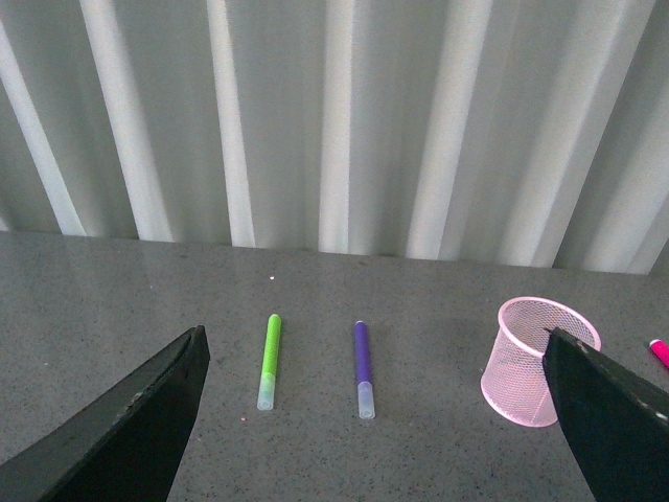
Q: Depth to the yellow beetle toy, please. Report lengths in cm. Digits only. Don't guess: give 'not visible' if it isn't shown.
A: not visible
Q: Next: the spot at pixel x=538, y=234 or the purple pen, which is closer to the camera? Don't guess: give 'not visible' if it isn't shown.
A: purple pen
